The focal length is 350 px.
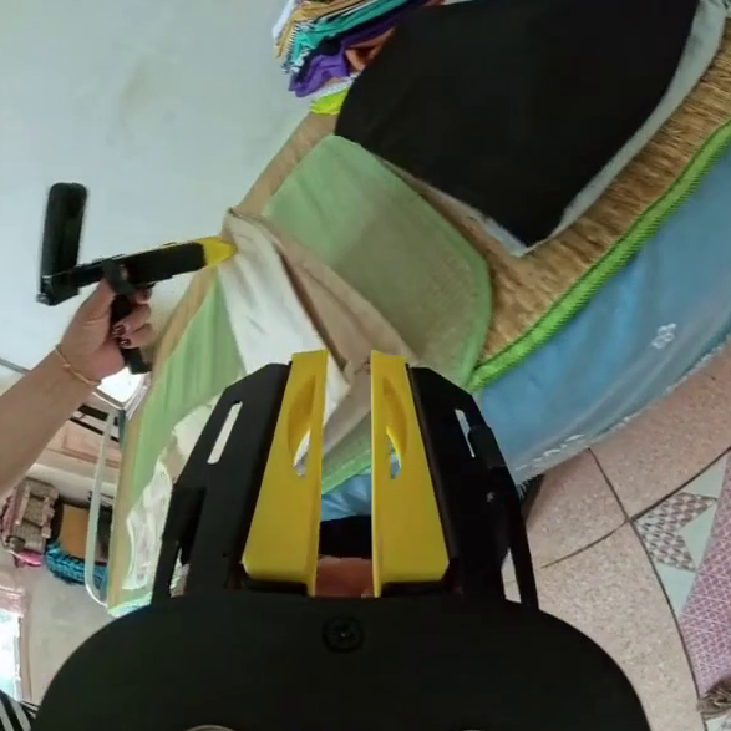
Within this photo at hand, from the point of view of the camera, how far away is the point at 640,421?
0.655 metres

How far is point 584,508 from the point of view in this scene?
2.242ft

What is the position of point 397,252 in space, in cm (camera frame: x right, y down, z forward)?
(3.9, -13.4, 40.5)

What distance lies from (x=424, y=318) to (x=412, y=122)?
214mm

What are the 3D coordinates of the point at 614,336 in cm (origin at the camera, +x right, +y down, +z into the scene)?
(20.1, -2.3, 24.3)

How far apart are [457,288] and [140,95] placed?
1.215 meters

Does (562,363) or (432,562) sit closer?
(432,562)

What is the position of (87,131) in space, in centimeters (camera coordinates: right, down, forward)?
(-90.5, -77.6, 77.0)

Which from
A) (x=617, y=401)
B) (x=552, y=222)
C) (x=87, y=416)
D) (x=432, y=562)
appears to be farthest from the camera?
(x=87, y=416)

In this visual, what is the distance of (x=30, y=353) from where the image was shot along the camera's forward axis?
1249mm

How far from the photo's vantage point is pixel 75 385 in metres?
0.336

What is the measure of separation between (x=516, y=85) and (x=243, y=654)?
376 mm

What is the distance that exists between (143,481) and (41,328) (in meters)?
0.981

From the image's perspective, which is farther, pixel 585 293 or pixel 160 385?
pixel 160 385

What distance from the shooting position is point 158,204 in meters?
1.057

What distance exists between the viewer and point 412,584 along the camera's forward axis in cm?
6.0

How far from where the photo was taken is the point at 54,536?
6.240 ft

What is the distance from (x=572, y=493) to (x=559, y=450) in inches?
18.51

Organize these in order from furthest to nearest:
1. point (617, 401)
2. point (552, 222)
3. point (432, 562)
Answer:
point (617, 401)
point (552, 222)
point (432, 562)

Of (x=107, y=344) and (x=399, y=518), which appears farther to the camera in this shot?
(x=107, y=344)

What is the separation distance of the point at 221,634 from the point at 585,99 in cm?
34.9

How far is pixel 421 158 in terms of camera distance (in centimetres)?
30.4

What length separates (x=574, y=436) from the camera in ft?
1.164
